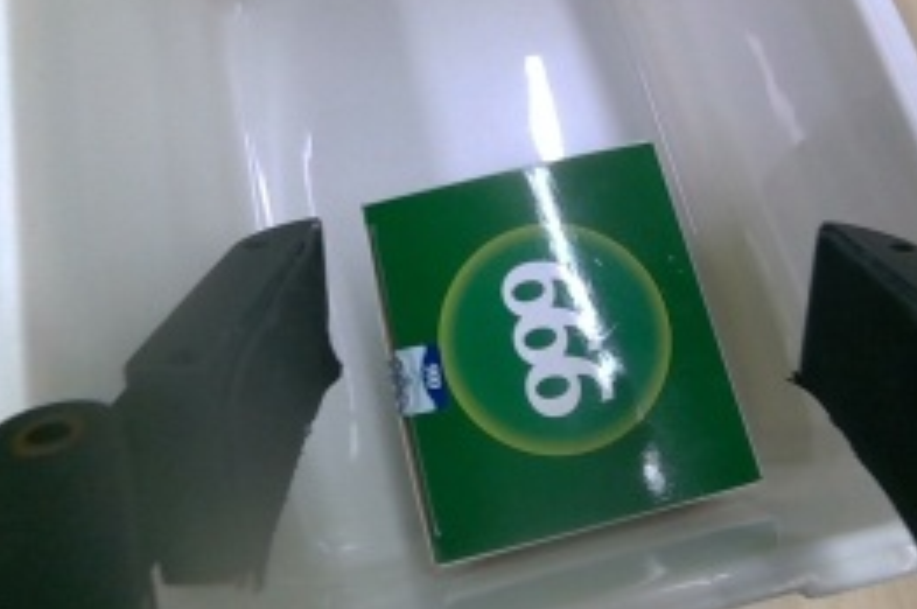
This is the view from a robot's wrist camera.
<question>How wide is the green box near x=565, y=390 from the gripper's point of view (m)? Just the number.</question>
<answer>0.071</answer>
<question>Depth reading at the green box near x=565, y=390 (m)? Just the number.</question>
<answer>0.168</answer>
